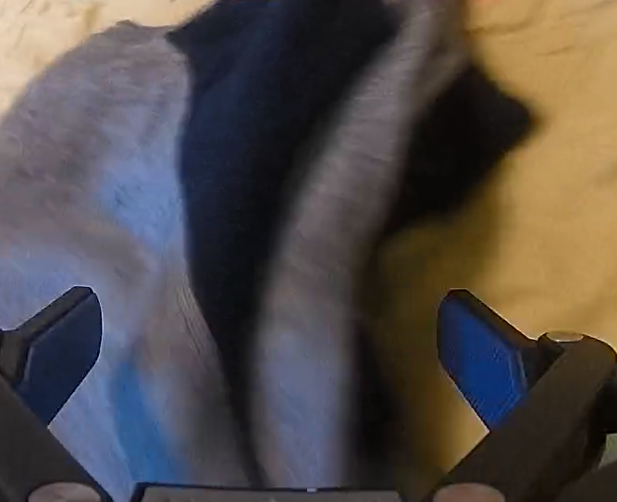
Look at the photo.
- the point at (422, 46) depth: 193 mm
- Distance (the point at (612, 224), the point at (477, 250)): 37 mm
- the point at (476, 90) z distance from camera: 200 mm
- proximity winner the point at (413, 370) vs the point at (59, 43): the point at (413, 370)
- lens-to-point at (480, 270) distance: 176 mm
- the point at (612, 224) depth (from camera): 161 mm
